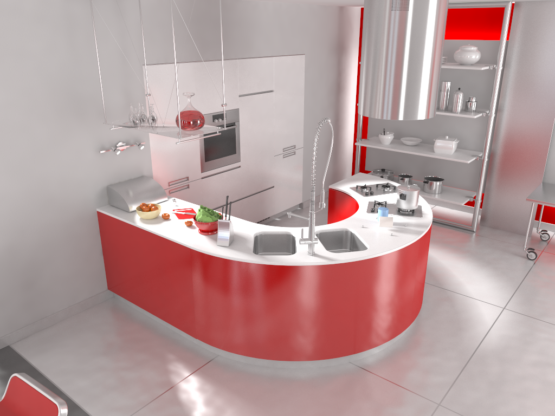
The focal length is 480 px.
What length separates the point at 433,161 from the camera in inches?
248

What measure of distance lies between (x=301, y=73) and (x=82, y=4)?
290cm

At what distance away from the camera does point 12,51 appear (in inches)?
132

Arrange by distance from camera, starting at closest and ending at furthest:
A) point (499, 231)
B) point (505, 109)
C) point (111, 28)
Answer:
point (111, 28) < point (505, 109) < point (499, 231)

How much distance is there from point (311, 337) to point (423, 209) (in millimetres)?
1535

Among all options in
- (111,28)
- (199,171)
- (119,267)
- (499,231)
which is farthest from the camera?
(499,231)

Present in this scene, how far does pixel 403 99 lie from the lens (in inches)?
147

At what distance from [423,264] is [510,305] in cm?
113

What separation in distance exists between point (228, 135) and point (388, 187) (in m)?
1.79

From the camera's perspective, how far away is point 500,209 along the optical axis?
585cm

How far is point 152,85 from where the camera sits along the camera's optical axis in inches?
169

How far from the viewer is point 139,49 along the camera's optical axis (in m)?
4.11

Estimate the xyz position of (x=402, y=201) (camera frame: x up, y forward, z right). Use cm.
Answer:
(5, 398, 104)

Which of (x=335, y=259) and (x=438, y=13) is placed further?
(x=438, y=13)

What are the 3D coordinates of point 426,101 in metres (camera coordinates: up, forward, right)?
(0.84, 3.78, 1.18)

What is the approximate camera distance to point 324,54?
245 inches

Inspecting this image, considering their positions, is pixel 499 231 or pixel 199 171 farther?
pixel 499 231

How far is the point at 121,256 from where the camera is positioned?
408cm

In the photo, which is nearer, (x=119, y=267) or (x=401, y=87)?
(x=401, y=87)

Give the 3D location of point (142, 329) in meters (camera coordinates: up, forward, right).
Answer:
(-1.00, 3.97, -1.11)

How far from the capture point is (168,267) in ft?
12.0

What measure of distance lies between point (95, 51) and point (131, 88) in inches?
16.9

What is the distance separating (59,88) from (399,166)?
4.48 m
